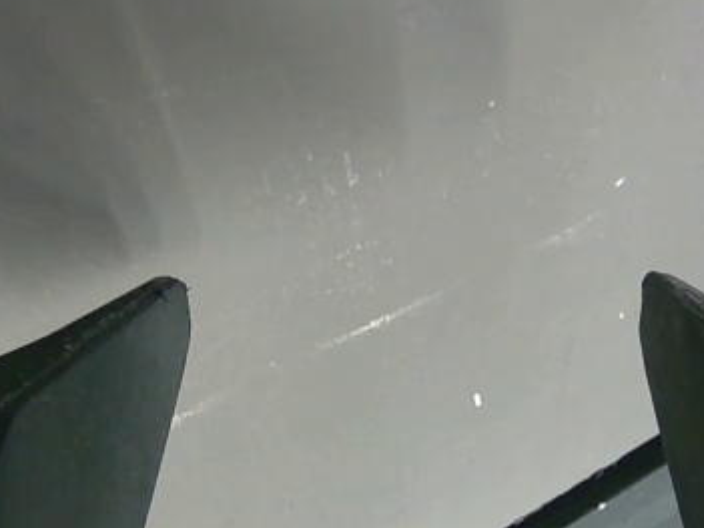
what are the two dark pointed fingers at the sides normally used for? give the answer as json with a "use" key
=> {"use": "gripping and picking up objects"}
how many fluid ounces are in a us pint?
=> 16 fluid ounces
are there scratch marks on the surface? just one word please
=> yes
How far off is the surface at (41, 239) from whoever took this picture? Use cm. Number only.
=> 14.9
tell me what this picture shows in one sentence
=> a scuffed grey surface with a few white specks, seen between two dark gripper fingers, with part of a dark-edged grey thing in the bottom right corner.
